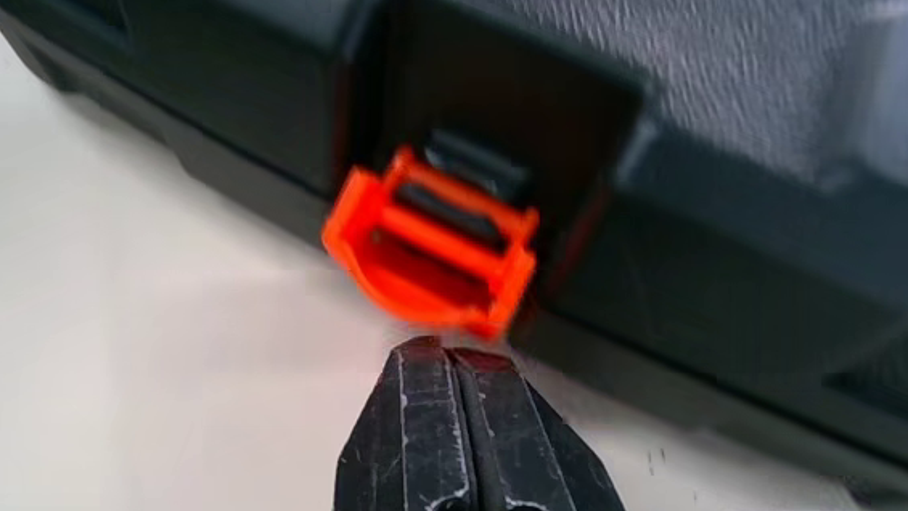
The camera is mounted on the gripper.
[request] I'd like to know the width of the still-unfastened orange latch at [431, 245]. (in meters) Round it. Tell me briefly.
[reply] The span of the still-unfastened orange latch at [431, 245] from edge to edge is 0.03 m.
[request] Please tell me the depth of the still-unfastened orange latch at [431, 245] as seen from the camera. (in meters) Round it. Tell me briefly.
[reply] Along the camera's viewing axis, the still-unfastened orange latch at [431, 245] is 0.09 m out.
